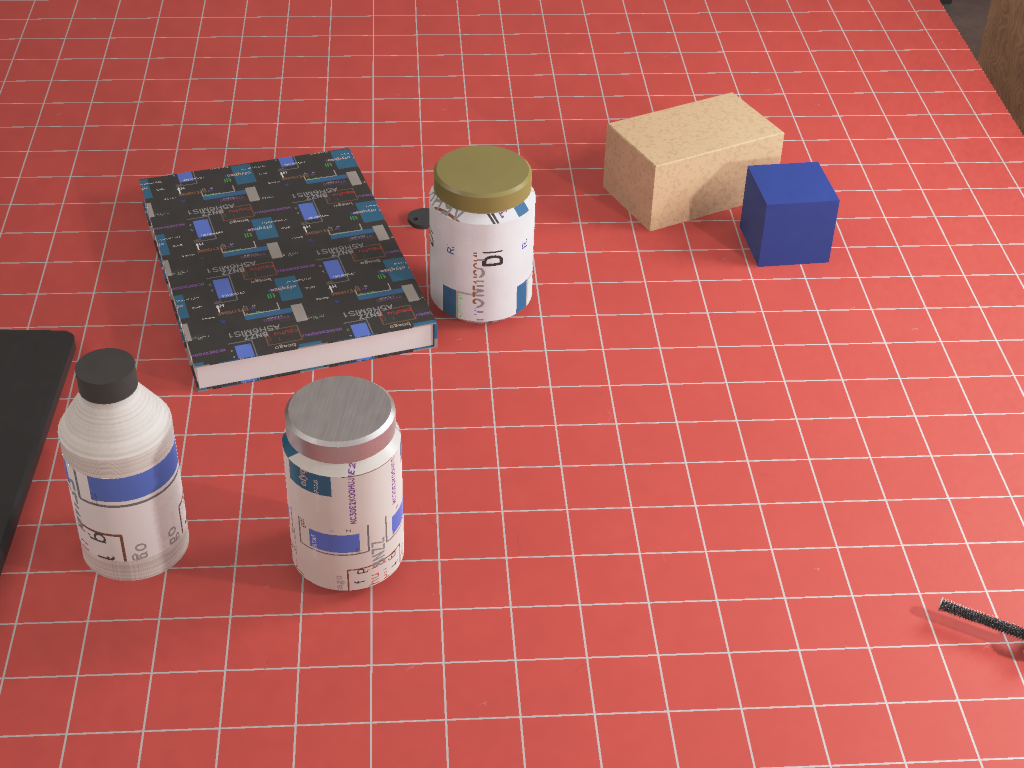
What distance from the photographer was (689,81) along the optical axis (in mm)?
1326

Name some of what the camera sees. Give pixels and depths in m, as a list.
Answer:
- bottle (122, 470): 0.820 m
- book (282, 269): 1.067 m

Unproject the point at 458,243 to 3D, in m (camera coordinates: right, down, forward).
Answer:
(-0.034, -0.089, 1.015)

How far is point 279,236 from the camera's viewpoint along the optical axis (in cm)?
109.7

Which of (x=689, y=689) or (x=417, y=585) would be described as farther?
(x=417, y=585)

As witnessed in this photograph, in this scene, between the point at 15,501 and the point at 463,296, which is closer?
the point at 15,501

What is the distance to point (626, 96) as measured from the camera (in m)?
1.304

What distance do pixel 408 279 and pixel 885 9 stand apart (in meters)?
0.617

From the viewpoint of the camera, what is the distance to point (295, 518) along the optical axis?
2.764 ft

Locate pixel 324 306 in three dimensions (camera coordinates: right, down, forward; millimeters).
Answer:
(-122, -50, 1035)

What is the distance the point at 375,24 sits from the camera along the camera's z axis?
4.576ft

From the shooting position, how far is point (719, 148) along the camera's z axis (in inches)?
44.67

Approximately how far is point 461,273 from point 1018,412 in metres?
0.362

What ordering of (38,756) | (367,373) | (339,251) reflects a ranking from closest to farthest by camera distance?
(38,756) → (367,373) → (339,251)

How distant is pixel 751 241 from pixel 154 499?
48.6 centimetres

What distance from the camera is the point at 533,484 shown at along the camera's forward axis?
937 millimetres

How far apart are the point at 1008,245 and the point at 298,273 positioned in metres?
0.506

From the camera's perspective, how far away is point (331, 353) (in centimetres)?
101.5
